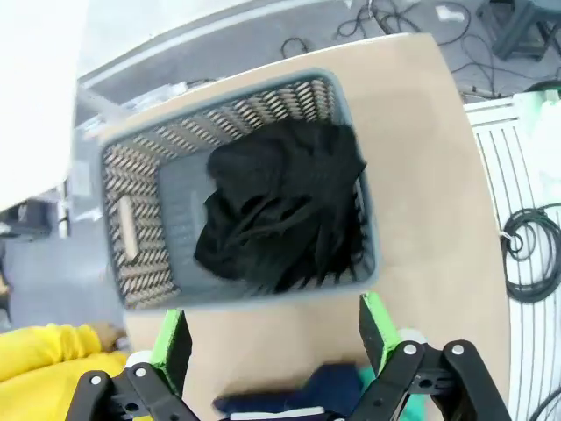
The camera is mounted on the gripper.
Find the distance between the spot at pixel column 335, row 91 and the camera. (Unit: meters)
around 0.292 meters

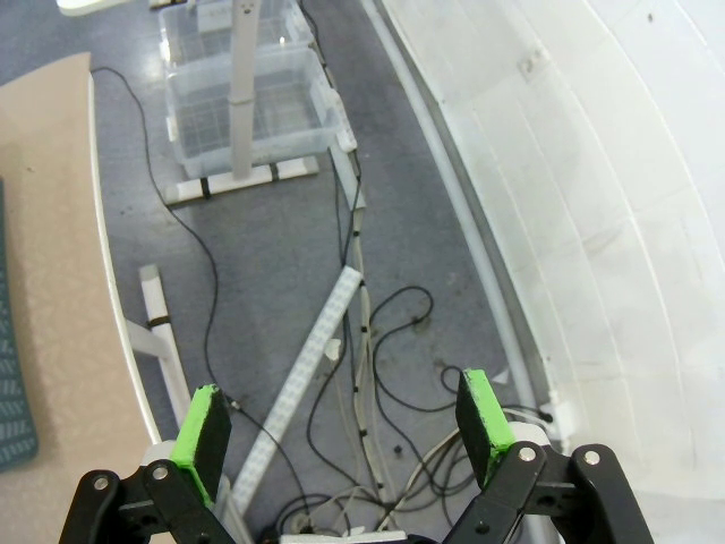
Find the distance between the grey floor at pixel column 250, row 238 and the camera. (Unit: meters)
around 1.229 meters

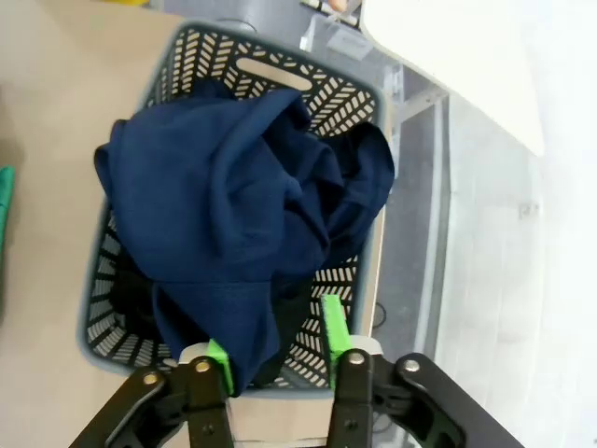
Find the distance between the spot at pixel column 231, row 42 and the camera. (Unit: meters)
around 0.284 meters

